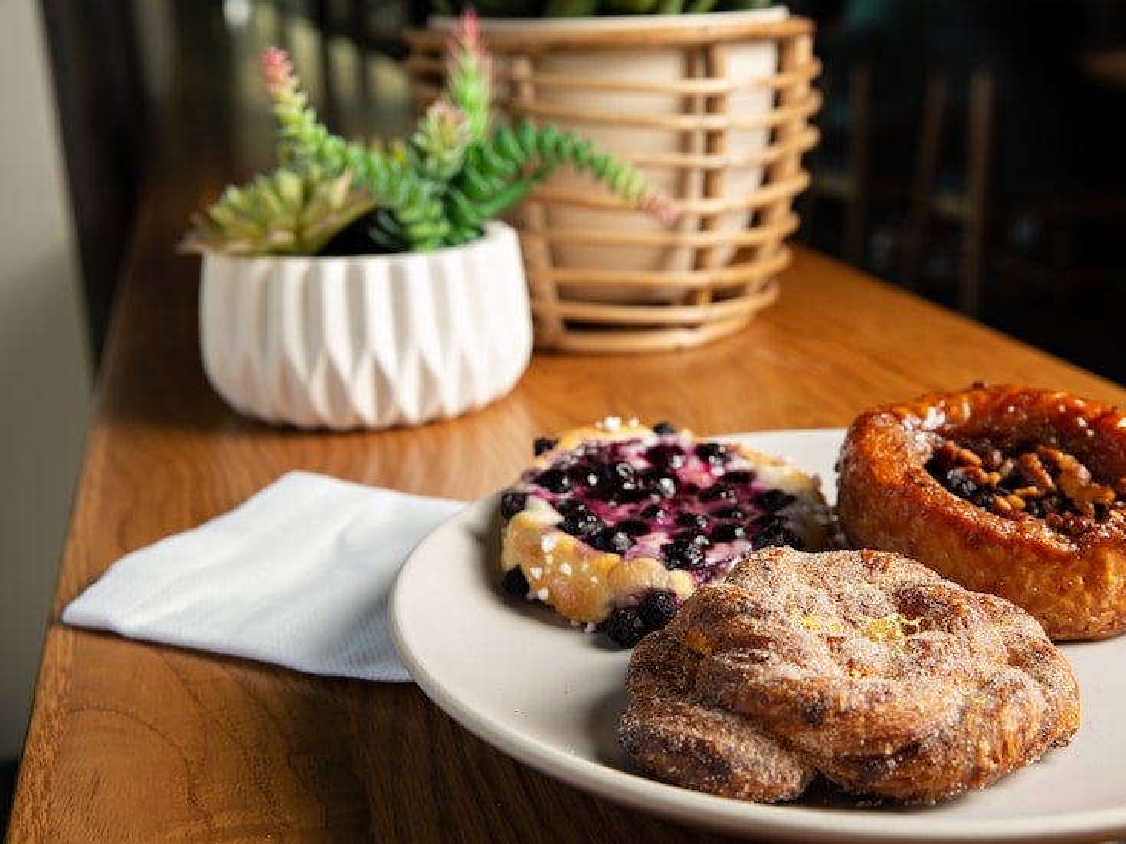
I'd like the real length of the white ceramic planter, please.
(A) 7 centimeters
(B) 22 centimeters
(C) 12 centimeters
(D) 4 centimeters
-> (C) 12 centimeters
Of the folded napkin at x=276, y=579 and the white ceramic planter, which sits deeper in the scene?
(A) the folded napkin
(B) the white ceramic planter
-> (B) the white ceramic planter
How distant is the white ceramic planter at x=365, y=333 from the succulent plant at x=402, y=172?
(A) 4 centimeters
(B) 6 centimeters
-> (B) 6 centimeters
